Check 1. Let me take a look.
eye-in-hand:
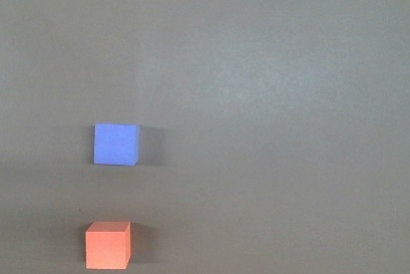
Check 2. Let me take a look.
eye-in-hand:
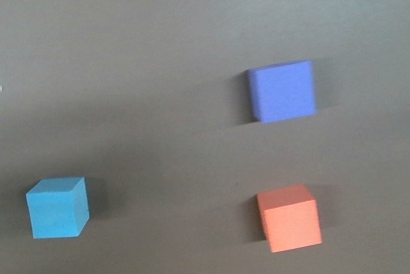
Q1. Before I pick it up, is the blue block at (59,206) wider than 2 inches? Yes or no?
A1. Yes.

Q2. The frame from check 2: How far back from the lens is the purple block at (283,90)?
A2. 16.9 inches.

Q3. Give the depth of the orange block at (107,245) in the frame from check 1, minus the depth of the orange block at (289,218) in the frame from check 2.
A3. 5.0 inches.

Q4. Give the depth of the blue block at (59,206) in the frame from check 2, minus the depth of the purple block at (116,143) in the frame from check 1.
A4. -4.0 inches.

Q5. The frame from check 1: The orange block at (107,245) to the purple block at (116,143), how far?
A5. 6.2 inches.

